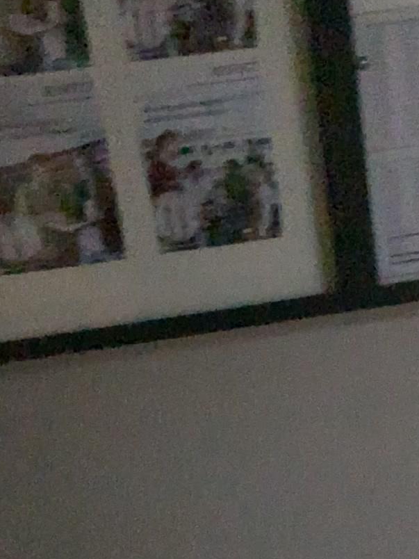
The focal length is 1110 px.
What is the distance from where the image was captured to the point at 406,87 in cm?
263

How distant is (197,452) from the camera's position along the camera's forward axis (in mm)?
2749

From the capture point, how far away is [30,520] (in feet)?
9.03

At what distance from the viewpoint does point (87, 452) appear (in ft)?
8.97

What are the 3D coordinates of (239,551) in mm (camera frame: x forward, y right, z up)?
(2791, 74, -696)

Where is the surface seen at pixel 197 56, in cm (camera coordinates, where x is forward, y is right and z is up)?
(258, -2, 50)

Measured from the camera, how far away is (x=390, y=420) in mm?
2758

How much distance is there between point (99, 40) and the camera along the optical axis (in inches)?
101

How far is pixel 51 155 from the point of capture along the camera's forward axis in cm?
261

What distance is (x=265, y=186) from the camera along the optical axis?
2.64m

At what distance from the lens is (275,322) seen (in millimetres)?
2702
